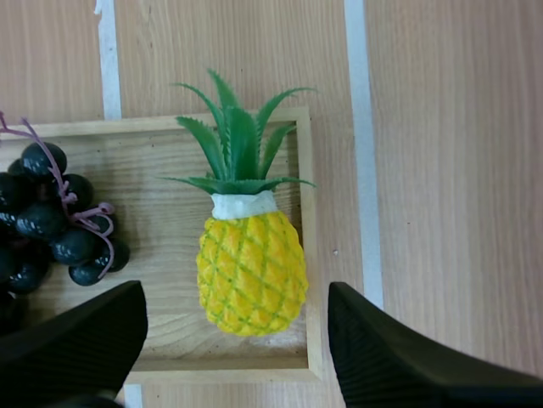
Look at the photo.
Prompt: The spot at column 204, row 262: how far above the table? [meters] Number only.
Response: 0.057

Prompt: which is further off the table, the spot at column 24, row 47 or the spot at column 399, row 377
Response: spot at column 399, row 377

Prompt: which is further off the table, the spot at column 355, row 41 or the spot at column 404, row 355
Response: spot at column 404, row 355

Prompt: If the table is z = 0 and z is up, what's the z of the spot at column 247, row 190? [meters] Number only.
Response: 0.057

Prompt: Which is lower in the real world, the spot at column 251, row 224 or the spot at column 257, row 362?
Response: spot at column 257, row 362

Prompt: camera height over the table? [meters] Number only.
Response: 0.212

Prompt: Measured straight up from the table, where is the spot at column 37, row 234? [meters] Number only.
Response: 0.054

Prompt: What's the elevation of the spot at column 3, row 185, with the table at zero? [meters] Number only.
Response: 0.060

